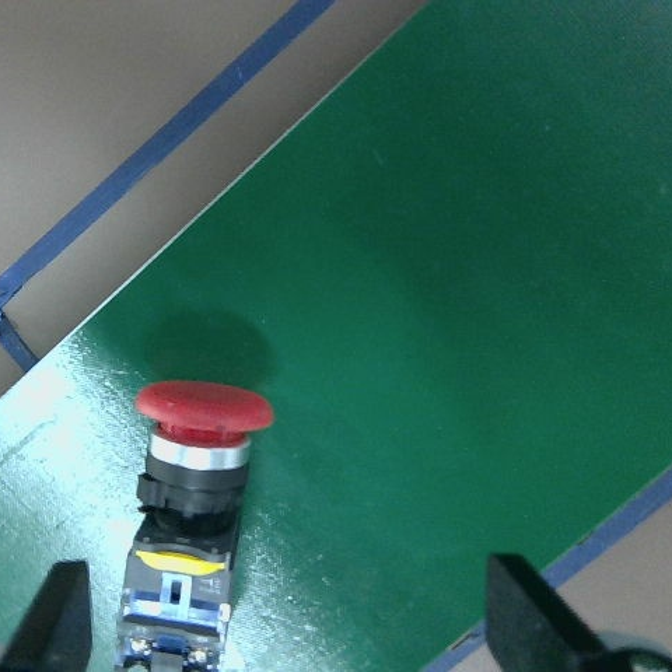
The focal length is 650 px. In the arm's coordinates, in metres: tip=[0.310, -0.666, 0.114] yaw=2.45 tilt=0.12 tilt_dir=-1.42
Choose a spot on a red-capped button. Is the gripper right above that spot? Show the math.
Red-capped button: at (196, 413)
Going straight down, the gripper lands at: (287, 527)
Error right in the image ≈ -0.025 m
Error up in the image ≈ 0.036 m
Image right, in the arm's axes = (cos(yaw), sin(yaw)) = (cos(2.45), sin(2.45)) = (-0.770, 0.638)
Image up, in the arm's axes = (-sin(yaw), cos(yaw)) = (-0.638, -0.770)
Move = error right · image right + error up · image up = -0.025 · (-0.770, 0.638) + 0.036 · (-0.638, -0.770) = (-0.004, -0.044) m
Goal = tip + move = (0.310, -0.666) + (-0.004, -0.044) = (0.306, -0.710) m
Length of the move = √((-0.004)² + (-0.044)²) = 0.044 m
Lined up (within 0.02 m)? 0.044 ≥ 0.02, so no
